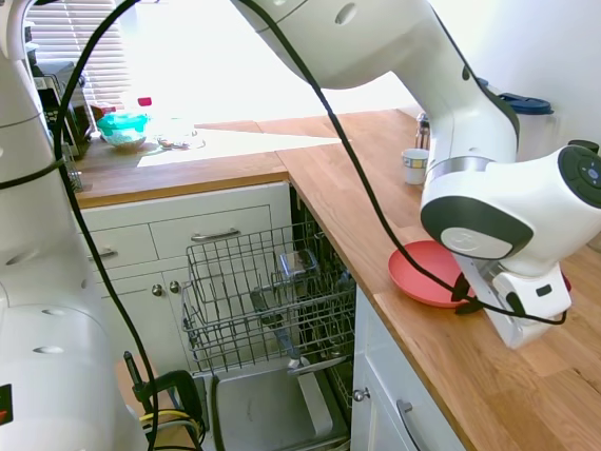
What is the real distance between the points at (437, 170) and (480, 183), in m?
0.052
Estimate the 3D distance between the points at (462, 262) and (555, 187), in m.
0.238
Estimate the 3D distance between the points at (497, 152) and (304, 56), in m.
0.230
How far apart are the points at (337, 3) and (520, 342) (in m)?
0.438
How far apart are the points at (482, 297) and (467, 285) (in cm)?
4.4
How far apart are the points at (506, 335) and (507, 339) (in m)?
0.006
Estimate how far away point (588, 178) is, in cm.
36.2
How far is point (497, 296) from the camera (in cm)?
53.6
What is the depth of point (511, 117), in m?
0.448
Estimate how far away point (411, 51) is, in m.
0.303
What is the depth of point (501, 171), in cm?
38.8
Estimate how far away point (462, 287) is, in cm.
62.3
